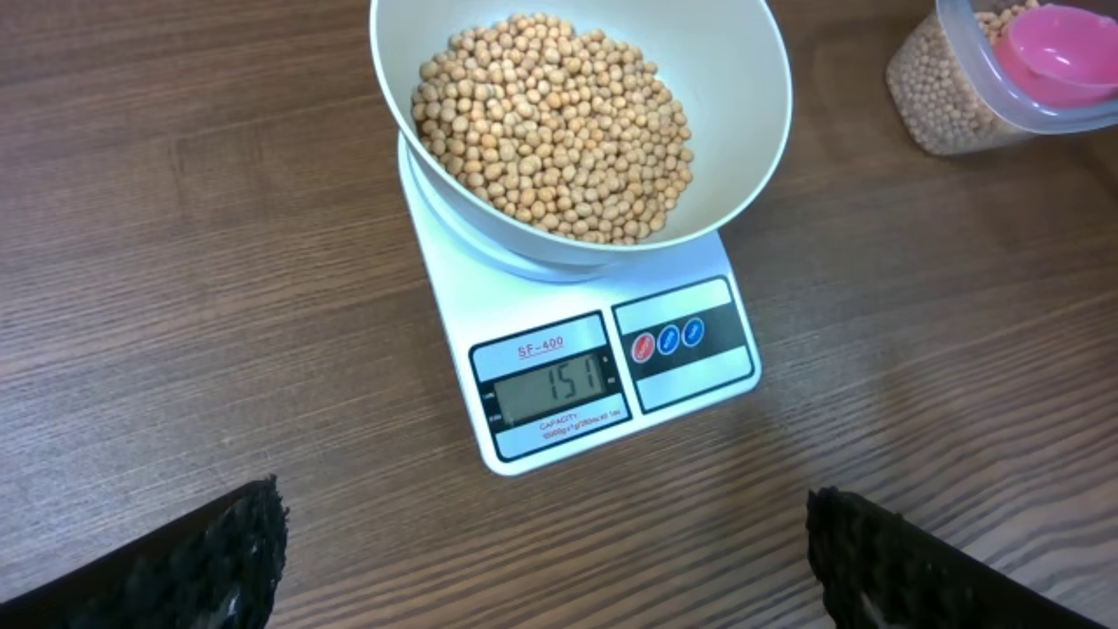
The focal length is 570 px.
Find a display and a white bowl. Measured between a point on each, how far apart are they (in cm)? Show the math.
Display: pixel (545, 390), depth ≈ 26.6 cm
White bowl: pixel (711, 42), depth ≈ 26.4 cm
Difference across the image ≈ 18.0 cm
Depth difference = 26.6 − 26.4 = 0.2 cm
Total distance = √(difference across the image² + depth difference²) = √(18.0² + 0.2²) = 18.0 cm
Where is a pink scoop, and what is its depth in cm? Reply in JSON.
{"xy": [1057, 49], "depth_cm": 35.9}
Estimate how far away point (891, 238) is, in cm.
35.6
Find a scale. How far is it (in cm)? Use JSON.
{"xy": [596, 352], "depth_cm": 27.4}
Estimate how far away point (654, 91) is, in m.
0.28
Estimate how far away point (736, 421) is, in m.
0.30
